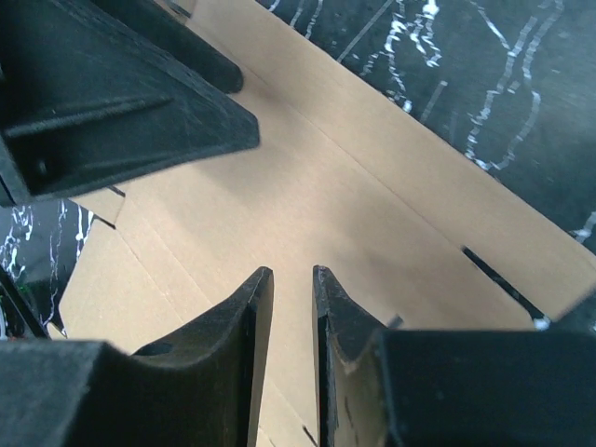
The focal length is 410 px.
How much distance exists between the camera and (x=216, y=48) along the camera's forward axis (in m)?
0.204

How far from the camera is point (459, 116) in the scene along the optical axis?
15.1 cm

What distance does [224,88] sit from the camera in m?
0.212

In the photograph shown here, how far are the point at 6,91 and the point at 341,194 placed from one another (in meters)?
0.127

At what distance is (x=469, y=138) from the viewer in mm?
150

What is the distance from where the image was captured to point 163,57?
0.129m

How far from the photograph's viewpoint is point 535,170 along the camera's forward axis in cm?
13.8

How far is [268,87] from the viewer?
8.06 inches

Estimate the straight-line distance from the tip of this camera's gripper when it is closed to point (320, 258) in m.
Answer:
0.050

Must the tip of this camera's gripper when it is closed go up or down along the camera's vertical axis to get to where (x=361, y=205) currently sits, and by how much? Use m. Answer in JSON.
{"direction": "up", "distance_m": 0.027}

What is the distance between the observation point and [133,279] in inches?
11.86

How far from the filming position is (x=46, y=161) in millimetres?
133

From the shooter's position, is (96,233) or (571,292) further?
(96,233)

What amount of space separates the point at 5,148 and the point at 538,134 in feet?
0.552

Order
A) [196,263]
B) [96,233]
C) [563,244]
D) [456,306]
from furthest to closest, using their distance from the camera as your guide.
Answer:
1. [96,233]
2. [196,263]
3. [456,306]
4. [563,244]

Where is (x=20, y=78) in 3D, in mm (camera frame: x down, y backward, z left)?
(-43, -121, 82)

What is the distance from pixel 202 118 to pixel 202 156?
0.045 feet

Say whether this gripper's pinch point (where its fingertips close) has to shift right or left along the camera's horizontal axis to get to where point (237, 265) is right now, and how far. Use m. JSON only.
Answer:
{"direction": "left", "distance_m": 0.032}

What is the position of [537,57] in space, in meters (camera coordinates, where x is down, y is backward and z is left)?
(-0.056, -0.134, -0.081)

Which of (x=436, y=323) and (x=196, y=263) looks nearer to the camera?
(x=436, y=323)

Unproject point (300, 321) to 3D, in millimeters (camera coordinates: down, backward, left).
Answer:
(51, -210, -1)

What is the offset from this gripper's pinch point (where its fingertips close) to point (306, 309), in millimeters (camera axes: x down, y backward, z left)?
(25, -57, -8)

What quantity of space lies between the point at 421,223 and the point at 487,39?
0.072 meters

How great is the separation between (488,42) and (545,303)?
96 millimetres

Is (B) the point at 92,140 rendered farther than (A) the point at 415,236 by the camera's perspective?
No

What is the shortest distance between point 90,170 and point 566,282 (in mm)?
168

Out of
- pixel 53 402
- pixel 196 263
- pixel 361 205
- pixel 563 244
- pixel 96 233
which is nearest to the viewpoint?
pixel 53 402
